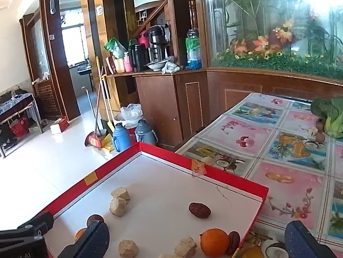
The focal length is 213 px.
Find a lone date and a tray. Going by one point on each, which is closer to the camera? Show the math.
Lone date: at (199, 210), depth ≈ 27.8 cm
Tray: at (165, 157), depth ≈ 37.8 cm
Depths: 27.8 < 37.8
Answer: lone date
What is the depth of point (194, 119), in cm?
165.4
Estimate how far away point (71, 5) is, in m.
3.389
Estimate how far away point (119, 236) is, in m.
0.254
